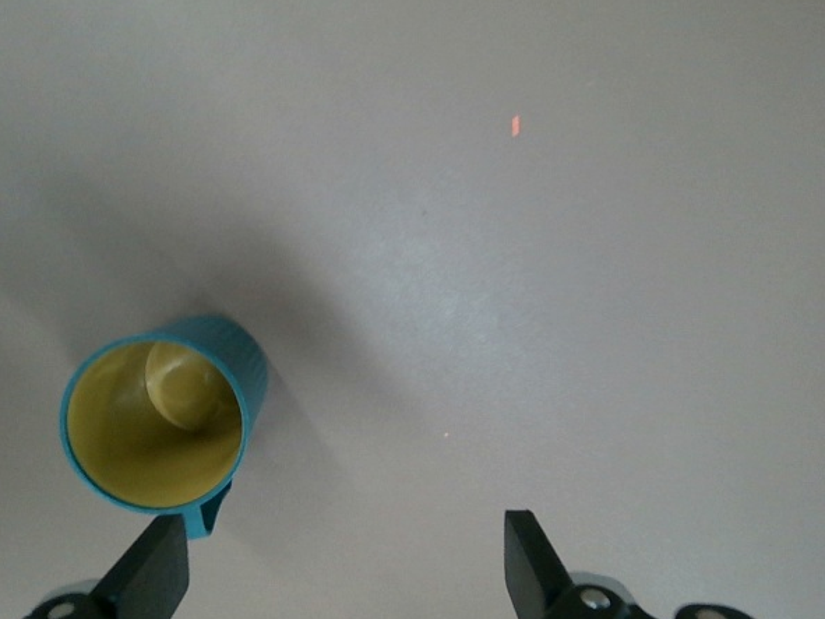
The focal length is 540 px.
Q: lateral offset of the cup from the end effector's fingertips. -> left: 0.12 meters
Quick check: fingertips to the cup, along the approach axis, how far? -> 0.16 meters
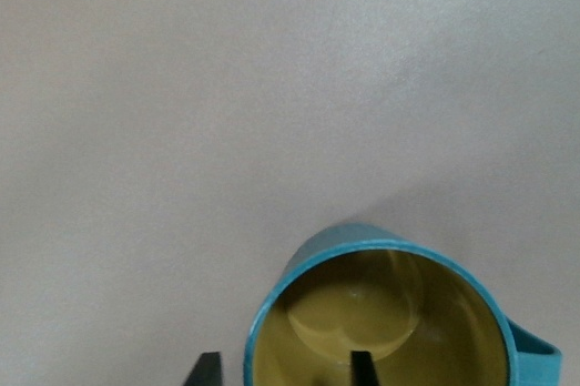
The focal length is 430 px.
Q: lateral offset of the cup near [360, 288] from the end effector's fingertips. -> right: 0.04 meters
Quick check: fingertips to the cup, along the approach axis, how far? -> 0.05 meters
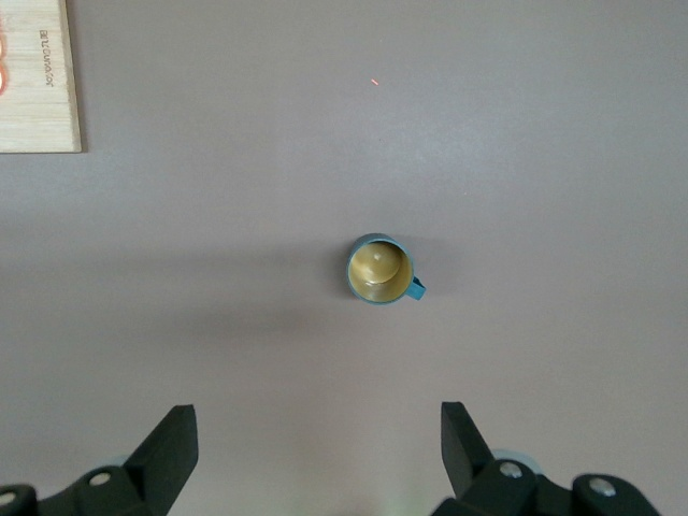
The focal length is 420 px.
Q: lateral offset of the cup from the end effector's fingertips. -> right: 0.06 meters
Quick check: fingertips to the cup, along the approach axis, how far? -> 0.44 meters
